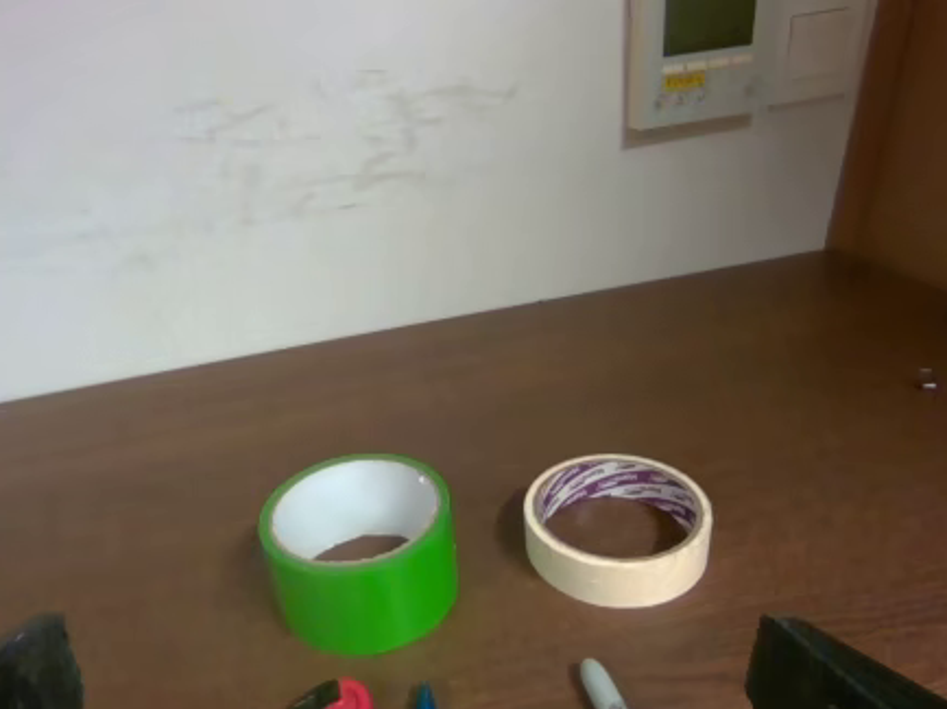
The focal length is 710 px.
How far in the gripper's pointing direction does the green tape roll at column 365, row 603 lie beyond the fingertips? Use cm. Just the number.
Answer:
16.7
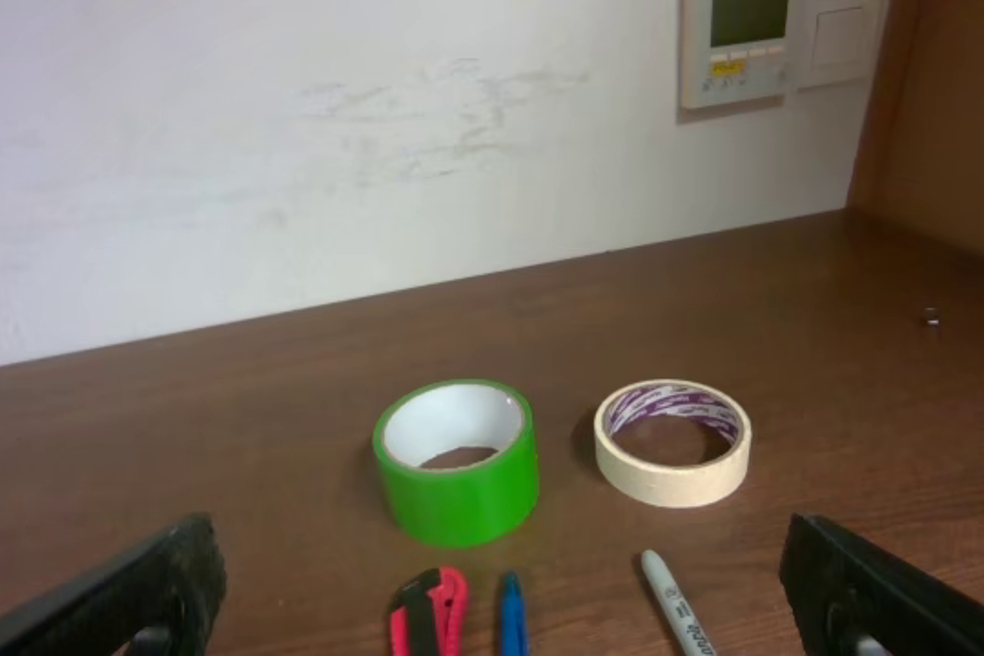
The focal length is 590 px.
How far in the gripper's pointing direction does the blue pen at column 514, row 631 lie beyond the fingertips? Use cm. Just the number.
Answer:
11.1
